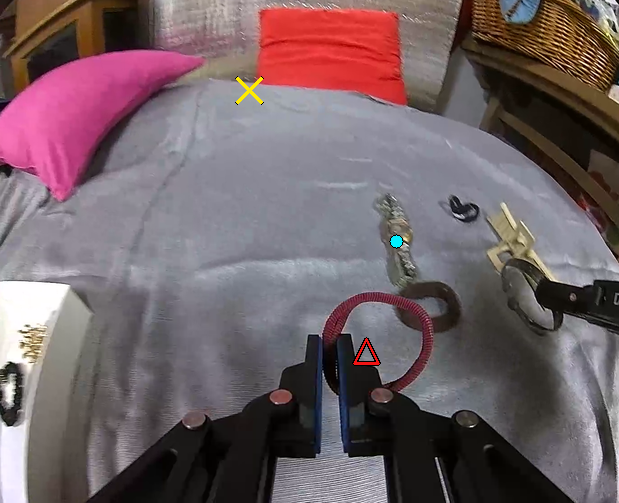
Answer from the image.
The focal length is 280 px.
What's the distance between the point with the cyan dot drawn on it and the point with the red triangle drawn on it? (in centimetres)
11cm
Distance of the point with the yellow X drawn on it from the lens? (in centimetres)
50cm
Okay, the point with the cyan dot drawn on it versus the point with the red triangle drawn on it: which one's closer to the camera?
the point with the red triangle drawn on it
